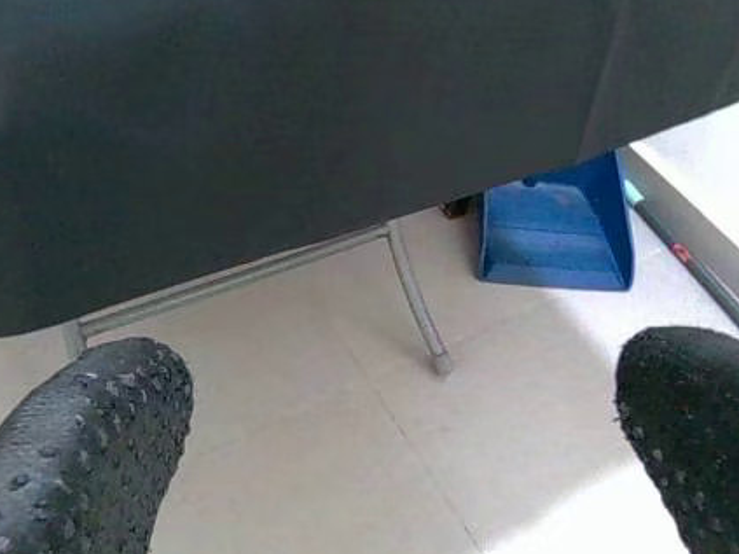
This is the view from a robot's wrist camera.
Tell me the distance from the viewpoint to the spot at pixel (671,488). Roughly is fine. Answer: 0.09 m
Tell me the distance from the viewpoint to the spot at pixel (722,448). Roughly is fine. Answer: 0.08 m
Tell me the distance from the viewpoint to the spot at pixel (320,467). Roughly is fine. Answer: 0.85 m
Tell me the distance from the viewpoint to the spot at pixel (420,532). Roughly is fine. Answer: 0.83 m
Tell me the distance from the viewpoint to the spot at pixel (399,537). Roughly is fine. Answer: 0.82 m
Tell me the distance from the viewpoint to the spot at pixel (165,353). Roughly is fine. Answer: 0.09 m
